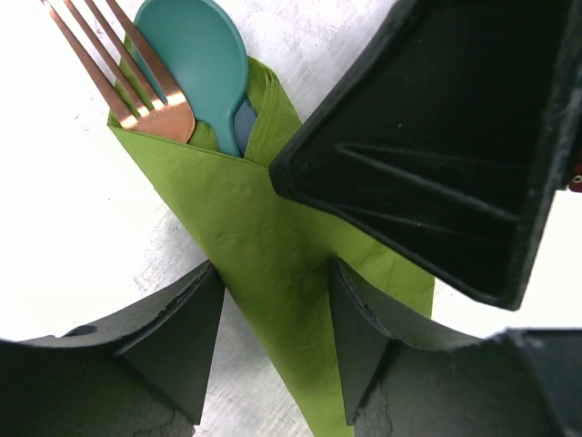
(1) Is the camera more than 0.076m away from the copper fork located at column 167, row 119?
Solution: yes
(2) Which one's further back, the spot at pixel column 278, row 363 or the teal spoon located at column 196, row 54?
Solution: the spot at pixel column 278, row 363
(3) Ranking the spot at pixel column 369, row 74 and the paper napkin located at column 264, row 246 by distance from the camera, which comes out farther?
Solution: the paper napkin located at column 264, row 246
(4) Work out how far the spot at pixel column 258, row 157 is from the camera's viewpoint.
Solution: 0.134m
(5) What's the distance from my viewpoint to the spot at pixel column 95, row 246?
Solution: 0.139m
